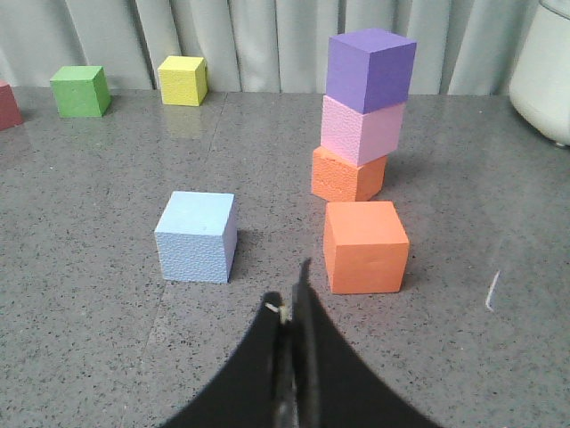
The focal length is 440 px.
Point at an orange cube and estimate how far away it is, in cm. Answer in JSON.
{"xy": [367, 242], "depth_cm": 36.4}
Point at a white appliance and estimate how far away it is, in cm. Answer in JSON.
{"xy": [539, 89], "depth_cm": 60.5}
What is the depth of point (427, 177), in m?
0.555
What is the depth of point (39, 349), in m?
0.350
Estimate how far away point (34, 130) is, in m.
0.644
